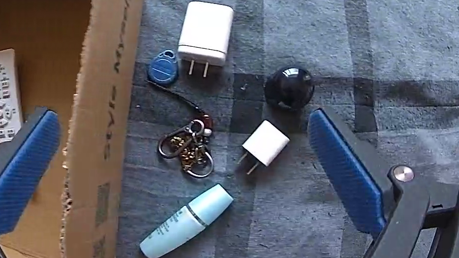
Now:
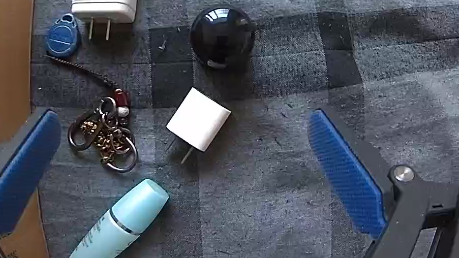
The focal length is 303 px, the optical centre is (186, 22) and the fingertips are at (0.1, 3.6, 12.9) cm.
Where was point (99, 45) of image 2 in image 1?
[192, 79]
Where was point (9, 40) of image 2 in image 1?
[127, 65]
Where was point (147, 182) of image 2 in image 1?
[219, 187]
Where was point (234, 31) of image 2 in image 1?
[301, 85]
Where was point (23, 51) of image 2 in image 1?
[130, 75]
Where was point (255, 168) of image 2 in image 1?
[296, 184]
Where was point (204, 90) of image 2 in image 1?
[272, 123]
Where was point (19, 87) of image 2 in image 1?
[126, 103]
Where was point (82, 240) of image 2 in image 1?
[156, 229]
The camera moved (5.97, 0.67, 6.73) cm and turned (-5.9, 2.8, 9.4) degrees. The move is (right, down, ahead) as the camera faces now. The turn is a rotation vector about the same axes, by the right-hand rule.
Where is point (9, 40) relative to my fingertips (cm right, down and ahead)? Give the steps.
In image 1: (127, 65)
Lens distortion: too large to triangulate
Depth ≈ 17.2 cm
Right of the camera ≈ -11.4 cm
Down from the camera ≈ 1.2 cm
From the fingertips = (right, down, depth) - fingertips = (-11.4, 1.2, 17.2) - (0.1, 3.6, 12.9) = (-11.5, -2.4, 4.3) cm
Between the fingers? no
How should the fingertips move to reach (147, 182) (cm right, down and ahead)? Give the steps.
In image 1: (219, 187)
Lens distortion: too large to triangulate
Depth ≈ 16.3 cm
Right of the camera ≈ -2.4 cm
Down from the camera ≈ 9.7 cm
From the fingertips = (right, down, depth) - fingertips = (-2.4, 9.7, 16.3) - (0.1, 3.6, 12.9) = (-2.5, 6.1, 3.4) cm
Between the fingers? no
